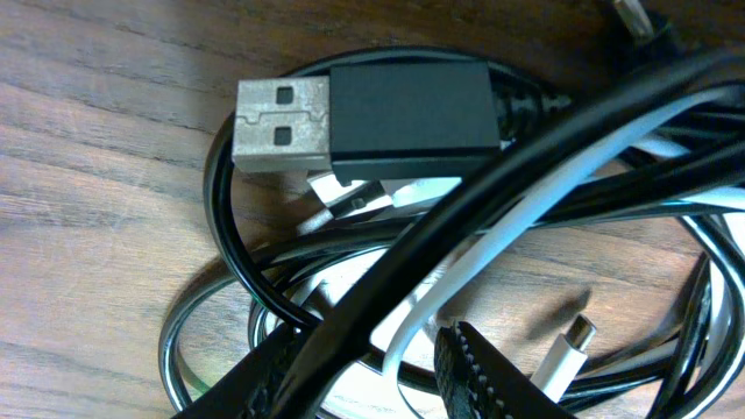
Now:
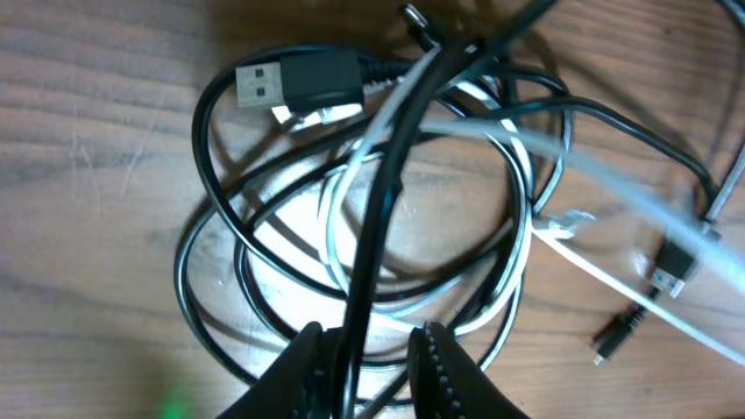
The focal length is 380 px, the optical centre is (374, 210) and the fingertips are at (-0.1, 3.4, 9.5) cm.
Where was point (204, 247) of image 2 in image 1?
[221, 328]
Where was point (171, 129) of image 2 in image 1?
[168, 187]
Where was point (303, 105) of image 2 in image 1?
[369, 171]
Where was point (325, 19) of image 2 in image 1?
[434, 30]
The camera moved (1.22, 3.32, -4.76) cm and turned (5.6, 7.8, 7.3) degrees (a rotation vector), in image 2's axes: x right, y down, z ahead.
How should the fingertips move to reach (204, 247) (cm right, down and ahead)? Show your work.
Same point in image 1: (221, 328)
Lens distortion: small
With the camera's turn undone = (221, 328) rotated by (-5.6, -7.8, -7.3) degrees = (170, 404)
Shift in y = 404 - 247 = 157 px
Pixels from centre = 404 - 210 = 194 px
Depth = (focal length × move down - pixels from centre × move ahead) / shift = (380 × 3.32 - 194 × (-4.76)) / 157 = (1261.6 - (-923.44)) / 157 = 2185.04 / 157 = 13.9 cm
Right of the camera = (x - centre x) × depth / focal length = (204 - 374) × 13.9 / 380 = -6.2 cm
Down from the camera = (y - centre y) × depth / focal length = (247 - 210) × 13.9 / 380 = 1.4 cm
From the fingertips = (right, down, depth) - fingertips = (-6.2, 1.4, 13.9) - (-0.1, 3.4, 9.5) = (-6.1, -2.0, 4.4) cm
Would closing now pinch that exact spot? no
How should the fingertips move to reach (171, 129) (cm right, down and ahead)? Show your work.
Same point in image 1: (168, 187)
Lens distortion: small
With the camera's turn undone = (168, 187) rotated by (-5.6, -7.8, -7.3) degrees = (96, 256)
Shift in y = 256 - 129 = 127 px
Pixels from centre = 256 - 210 = 46 px
Depth = (focal length × move down - pixels from centre × move ahead) / shift = (380 × 3.32 - 46 × (-4.76)) / 127 = (1261.6 - (-218.96)) / 127 = 1480.56 / 127 = 11.7 cm
Right of the camera = (x - centre x) × depth / focal length = (171 - 374) × 11.7 / 380 = -6.3 cm
Down from the camera = (y - centre y) × depth / focal length = (129 - 210) × 11.7 / 380 = -2.5 cm
From the fingertips = (right, down, depth) - fingertips = (-6.3, -2.5, 11.7) - (-0.1, 3.4, 9.5) = (-6.2, -5.9, 2.2) cm
Would closing now pinch that exact spot? no
